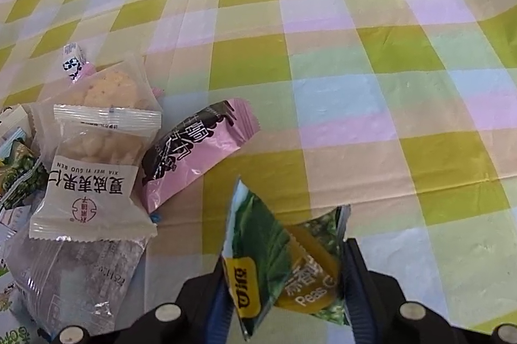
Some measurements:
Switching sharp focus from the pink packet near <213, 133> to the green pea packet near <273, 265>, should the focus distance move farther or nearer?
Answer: Nearer.
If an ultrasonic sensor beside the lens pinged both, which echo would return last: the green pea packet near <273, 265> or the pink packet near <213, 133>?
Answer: The pink packet.
